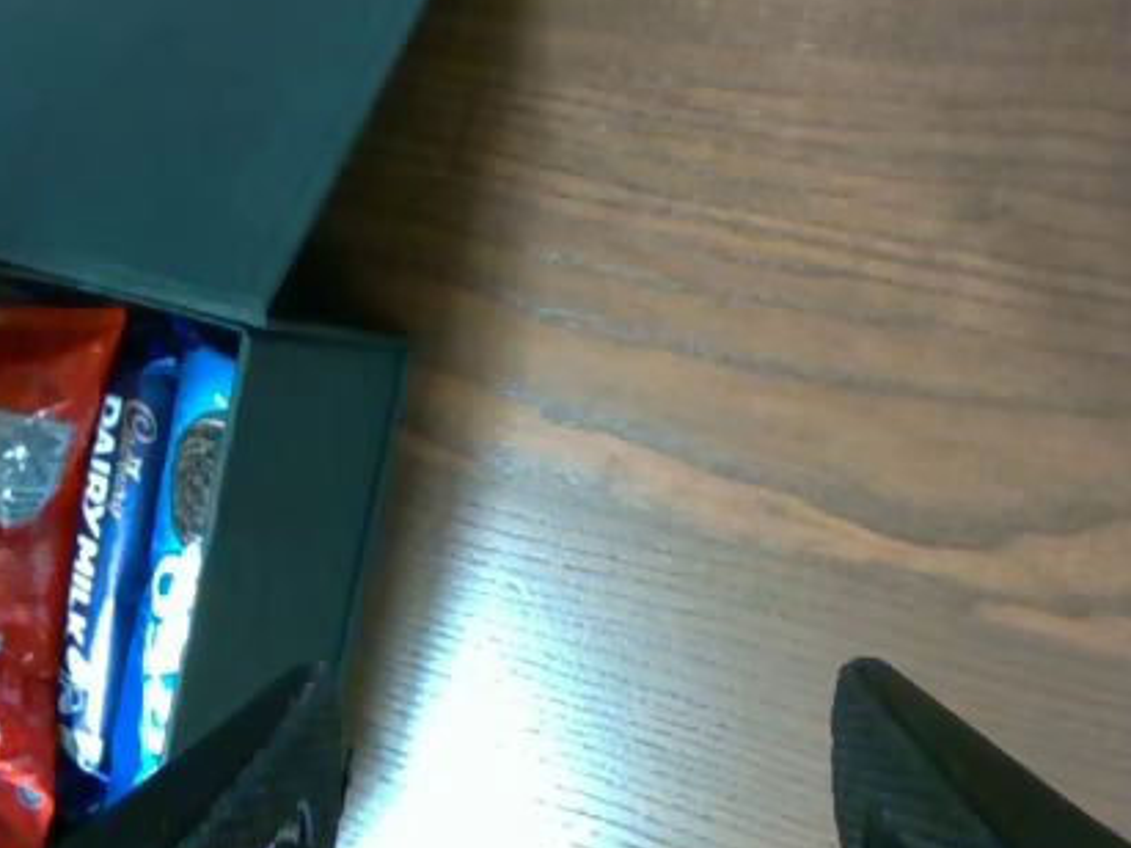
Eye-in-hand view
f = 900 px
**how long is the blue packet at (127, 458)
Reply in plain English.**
around 13.6 centimeters

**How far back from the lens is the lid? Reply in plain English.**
Roughly 21.8 centimeters from the viewpoint.

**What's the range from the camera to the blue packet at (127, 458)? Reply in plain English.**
It's roughly 24.4 centimeters from the lens.

